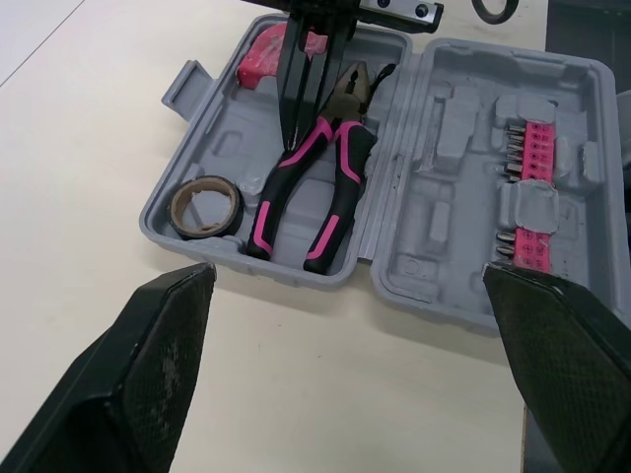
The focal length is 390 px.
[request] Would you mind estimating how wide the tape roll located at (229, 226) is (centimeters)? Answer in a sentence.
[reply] Width-wise, the tape roll located at (229, 226) comes in at 4.1 cm.
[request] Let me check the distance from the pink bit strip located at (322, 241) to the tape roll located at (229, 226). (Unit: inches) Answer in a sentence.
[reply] The distance separating the pink bit strip located at (322, 241) and the tape roll located at (229, 226) is roughly 2.1 in.
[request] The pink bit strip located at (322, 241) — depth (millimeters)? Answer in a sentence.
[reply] The pink bit strip located at (322, 241) has a depth from the camera of 193 mm.
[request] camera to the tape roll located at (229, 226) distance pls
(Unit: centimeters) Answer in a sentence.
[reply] From where the picture was taken, the tape roll located at (229, 226) is about 20.8 cm away.
